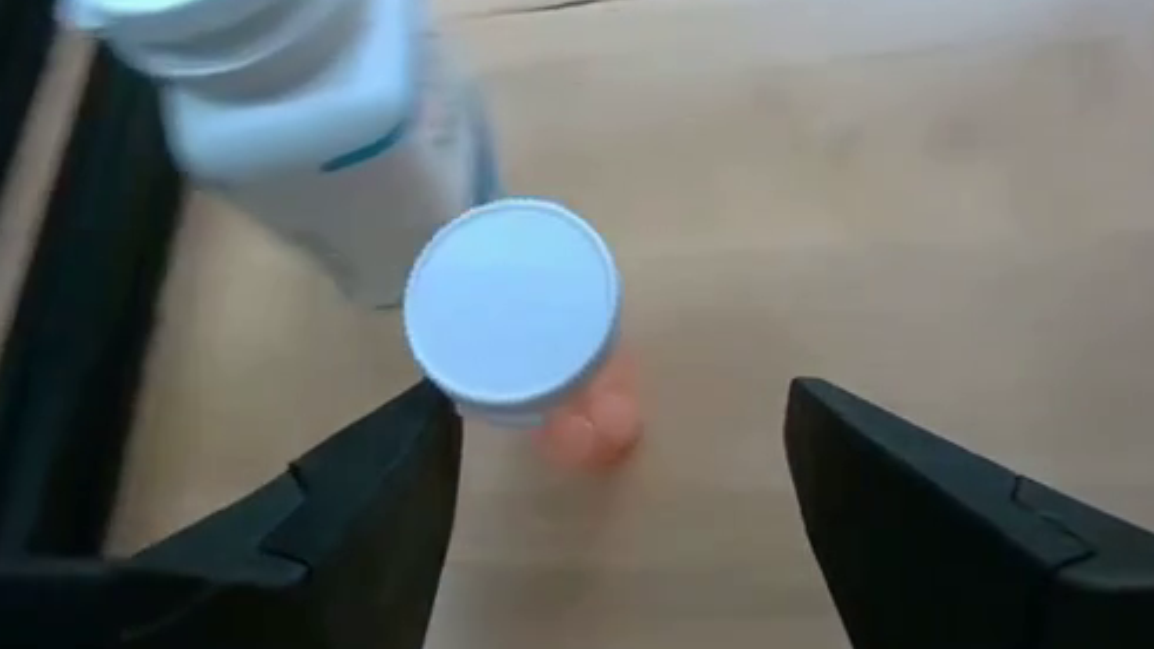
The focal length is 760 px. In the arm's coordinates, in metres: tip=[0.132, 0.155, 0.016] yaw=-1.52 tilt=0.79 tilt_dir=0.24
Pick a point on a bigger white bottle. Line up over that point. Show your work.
Bigger white bottle: at (271, 41)
Going straight down, the gripper lands at: (639, 415)
Gap right in the image ~ -0.042 m
Gap up in the image ~ 0.041 m
Image right, in the arm's axes = (cos(yaw), sin(yaw)) = (cos(-1.52), sin(-1.52)) = (0.051, -0.999)
Image up, in the arm's axes = (-sin(yaw), cos(yaw)) = (0.999, 0.051)
Move = gap right * image right + gap up * image up = -0.042 * (0.051, -0.999) + 0.041 * (0.999, 0.051) = (0.039, 0.044) m
Target = tip + move = (0.132, 0.155) + (0.039, 0.044) = (0.171, 0.199) m
Distance to move = sqrt(0.039**2 + 0.044**2) = 0.059 m
Lined up before moving (within 0.02 m)? 0.059 >= 0.02, so no
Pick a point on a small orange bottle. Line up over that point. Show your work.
Small orange bottle: at (518, 320)
Going straight down, the gripper lands at: (639, 415)
Gap right in the image ~ -0.011 m
Gap up in the image ~ 0.005 m
Image right, in the arm's axes = (cos(yaw), sin(yaw)) = (cos(-1.52), sin(-1.52)) = (0.051, -0.999)
Image up, in the arm's axes = (-sin(yaw), cos(yaw)) = (0.999, 0.051)
Move = gap right * image right + gap up * image up = -0.011 * (0.051, -0.999) + 0.005 * (0.999, 0.051) = (0.004, 0.011) m
Target = tip + move = (0.132, 0.155) + (0.004, 0.011) = (0.136, 0.166) m
Distance to move = sqrt(0.004**2 + 0.011**2) = 0.012 m
Lined up before moving (within 0.02 m)? 0.012 < 0.02, so yes
